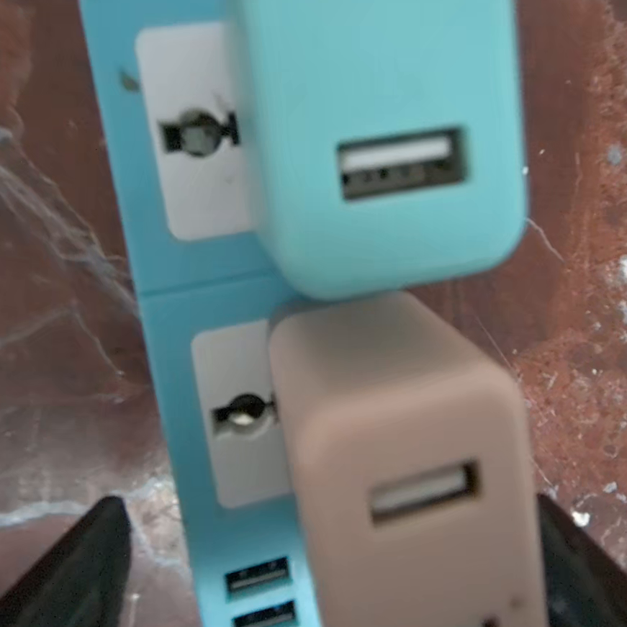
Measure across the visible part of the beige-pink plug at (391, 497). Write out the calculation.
Actual size ≈ 2.5 cm
Endpoints: (298, 510), (531, 478)
Apparent size = √((531 − 298)² + (510 − 478)²) = 235 px
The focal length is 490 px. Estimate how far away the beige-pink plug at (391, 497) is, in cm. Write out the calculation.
Depth = focal length × actual size ÷ apparent size = 490 × 2.5 ÷ 235 = 5.2 cm
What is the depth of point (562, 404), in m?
0.142
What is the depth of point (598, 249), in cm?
13.8
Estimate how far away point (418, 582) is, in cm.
5.2
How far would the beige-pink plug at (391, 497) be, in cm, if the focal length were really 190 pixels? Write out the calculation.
Depth = focal length × actual size ÷ apparent size = 190 × 2.5 ÷ 235 = 2.0 cm
